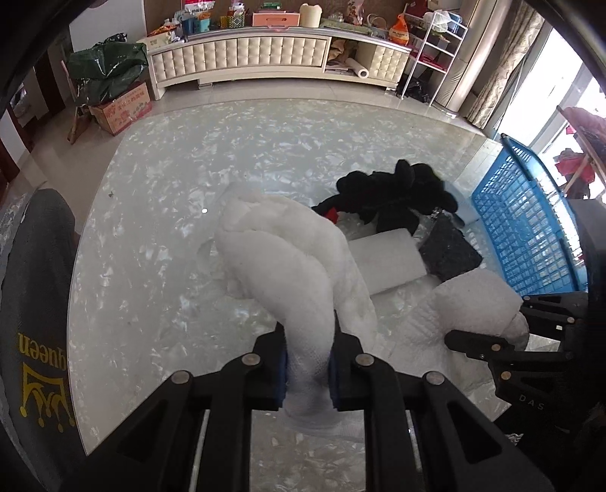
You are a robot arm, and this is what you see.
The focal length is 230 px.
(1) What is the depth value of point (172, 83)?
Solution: Approximately 98.5 centimetres.
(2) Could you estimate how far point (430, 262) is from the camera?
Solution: Approximately 23.5 centimetres.
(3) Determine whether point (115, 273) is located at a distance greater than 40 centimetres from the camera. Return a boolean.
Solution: False
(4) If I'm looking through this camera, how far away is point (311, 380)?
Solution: Approximately 8.9 centimetres.
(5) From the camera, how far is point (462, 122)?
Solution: Approximately 143.2 centimetres.
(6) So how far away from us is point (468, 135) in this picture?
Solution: Approximately 43.3 centimetres.
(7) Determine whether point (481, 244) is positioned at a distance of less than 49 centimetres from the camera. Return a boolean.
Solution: True
